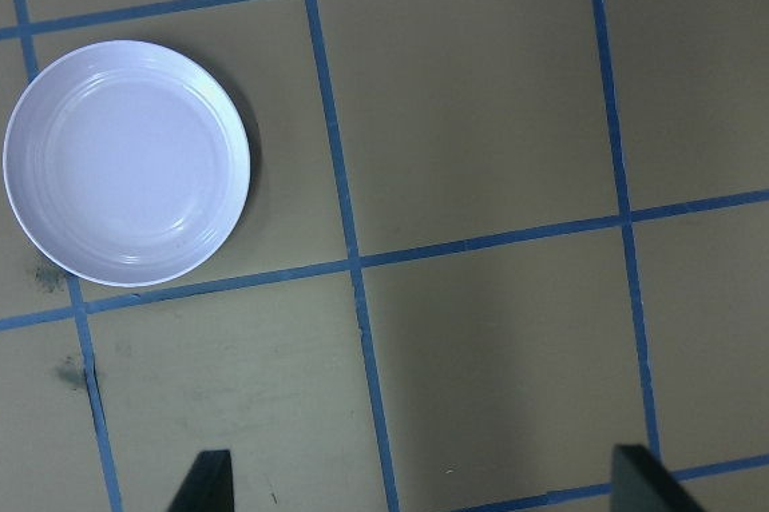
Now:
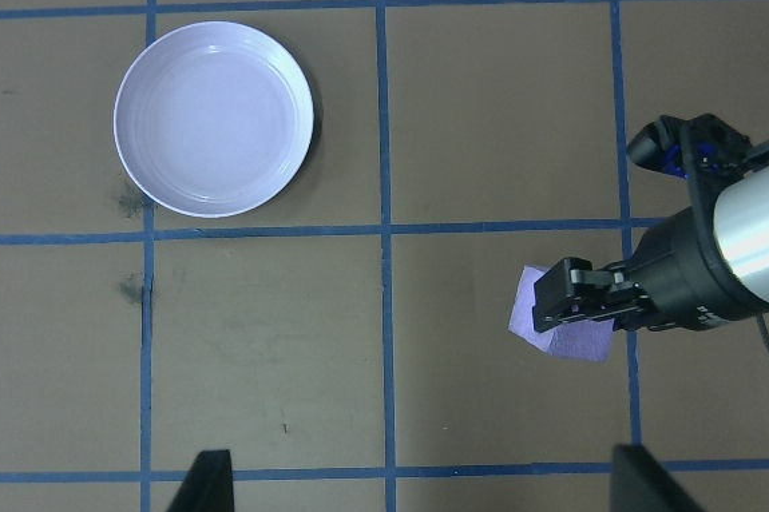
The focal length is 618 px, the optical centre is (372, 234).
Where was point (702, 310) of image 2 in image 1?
moved
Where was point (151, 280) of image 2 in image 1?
[92, 359]
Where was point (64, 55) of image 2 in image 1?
out of view
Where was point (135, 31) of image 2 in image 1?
[11, 62]
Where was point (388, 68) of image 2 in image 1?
[330, 69]
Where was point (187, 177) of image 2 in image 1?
[110, 235]
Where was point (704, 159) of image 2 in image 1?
moved
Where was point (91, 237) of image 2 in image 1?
[11, 320]
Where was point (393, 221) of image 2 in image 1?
[362, 253]
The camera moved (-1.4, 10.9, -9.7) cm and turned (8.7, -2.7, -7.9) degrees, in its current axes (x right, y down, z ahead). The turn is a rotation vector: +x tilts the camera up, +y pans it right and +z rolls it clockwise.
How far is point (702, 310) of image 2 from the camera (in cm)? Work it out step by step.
Same point in image 1: it moved, so can't triangulate
Depth by eye ≈ 37.4 cm
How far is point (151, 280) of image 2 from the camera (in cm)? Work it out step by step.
Same point in image 1: (92, 359)
Lens distortion: small
With the camera's turn undone = (92, 359) rotated by (-8.7, 2.7, 7.9) degrees = (95, 417)
Disparity in y = 417 - 280 = 137 px
Pixels from centre = 417 - 234 = 183 px
Depth = (focal length × move down - pixels from centre × move ahead) / disparity = (618 × 10.9 - 183 × (-9.7)) / 137 = (6736.2 - (-1775.1)) / 137 = 8511.3 / 137 = 62.1 cm
